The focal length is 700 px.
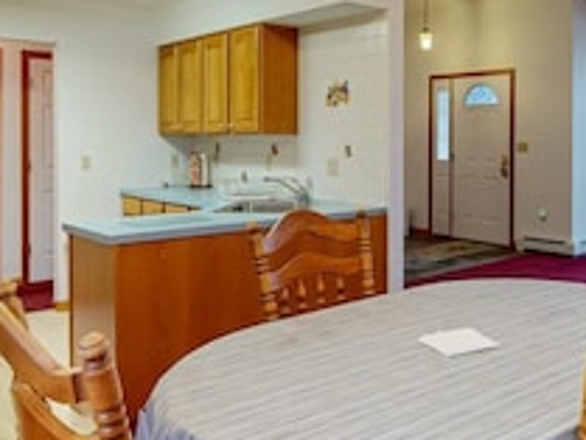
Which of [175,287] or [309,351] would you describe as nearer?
[309,351]

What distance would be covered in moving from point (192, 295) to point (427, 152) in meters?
5.58

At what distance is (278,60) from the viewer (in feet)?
14.7

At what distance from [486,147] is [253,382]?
6580 millimetres

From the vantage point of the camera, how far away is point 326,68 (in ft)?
14.2

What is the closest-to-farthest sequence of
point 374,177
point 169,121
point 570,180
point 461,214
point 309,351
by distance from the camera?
point 309,351, point 374,177, point 169,121, point 570,180, point 461,214

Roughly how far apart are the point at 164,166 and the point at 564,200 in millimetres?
3908

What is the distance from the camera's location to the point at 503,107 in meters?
7.42

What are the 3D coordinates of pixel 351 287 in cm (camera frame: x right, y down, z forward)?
(24, 24, 268)

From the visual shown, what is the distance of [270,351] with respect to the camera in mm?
1845

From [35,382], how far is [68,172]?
179 inches

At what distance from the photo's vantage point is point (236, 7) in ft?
15.1

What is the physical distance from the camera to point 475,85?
7756 mm

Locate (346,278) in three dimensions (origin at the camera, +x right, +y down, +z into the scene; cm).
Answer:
(22, 21, 264)

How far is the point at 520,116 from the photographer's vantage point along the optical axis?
23.7 feet

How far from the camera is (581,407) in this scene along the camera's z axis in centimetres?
132

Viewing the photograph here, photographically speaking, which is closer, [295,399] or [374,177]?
[295,399]

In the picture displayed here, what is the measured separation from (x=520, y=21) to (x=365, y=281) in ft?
18.3

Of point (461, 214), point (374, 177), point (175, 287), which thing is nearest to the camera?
point (175, 287)

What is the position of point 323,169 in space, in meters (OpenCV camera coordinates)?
(0.22, -0.33, 4.41)

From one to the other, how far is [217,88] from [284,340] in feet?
10.4

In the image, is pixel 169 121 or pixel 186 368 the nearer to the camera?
pixel 186 368

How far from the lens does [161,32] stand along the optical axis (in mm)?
5652
